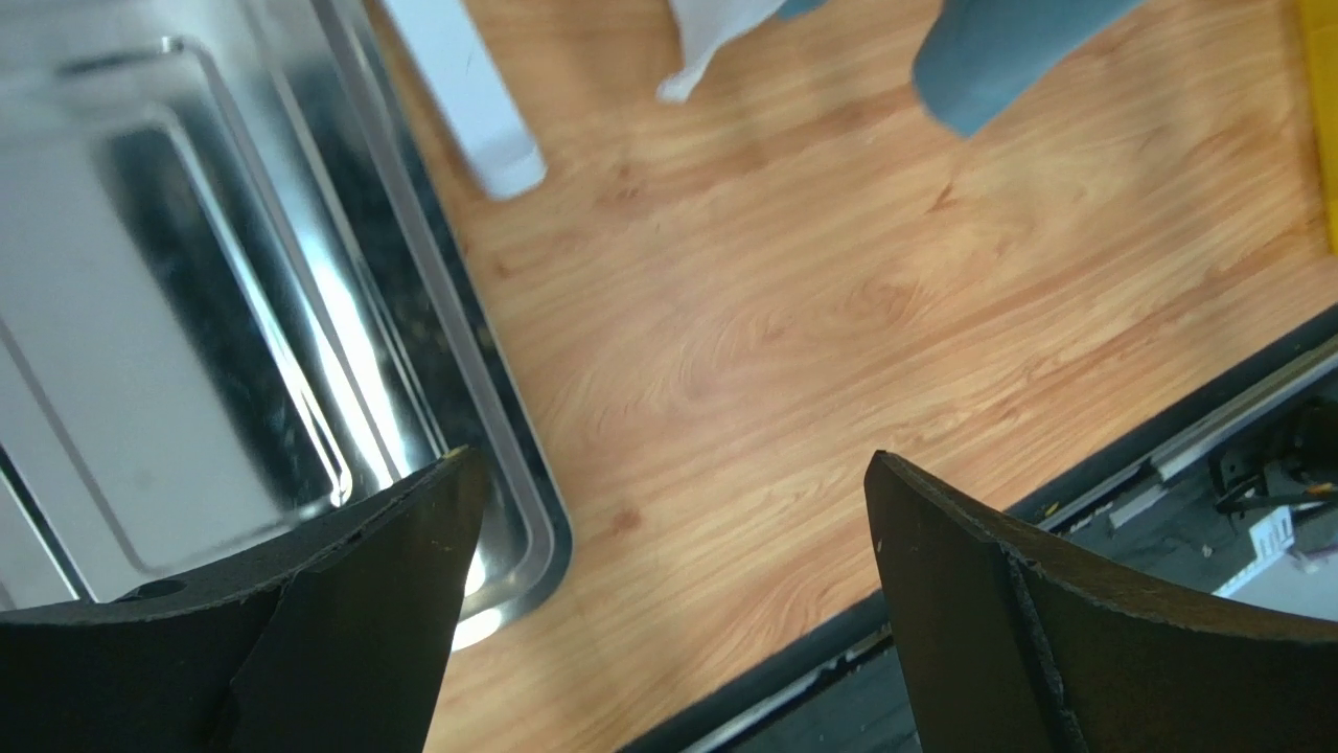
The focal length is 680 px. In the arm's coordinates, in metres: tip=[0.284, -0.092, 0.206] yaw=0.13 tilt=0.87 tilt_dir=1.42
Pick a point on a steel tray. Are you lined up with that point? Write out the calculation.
Steel tray: pixel (189, 315)
Where the gripper would land if it went straight down: (552, 400)
Error right in the image ≈ -0.152 m
Error up in the image ≈ 0.038 m
Image right, in the arm's axes = (cos(yaw), sin(yaw)) = (cos(0.13), sin(0.13)) = (0.992, 0.130)
Image up, in the arm's axes = (-sin(yaw), cos(yaw)) = (-0.130, 0.992)
Move = error right × image right + error up × image up = -0.152 × (0.992, 0.130) + 0.038 × (-0.130, 0.992) = (-0.156, 0.018) m
New position = tip + move = (0.284, -0.092) + (-0.156, 0.018) = (0.128, -0.074) m
Distance to move = √((-0.156)² + 0.018²) = 0.157 m
Lined up (within 0.02 m)? 0.157 ≥ 0.02, so no
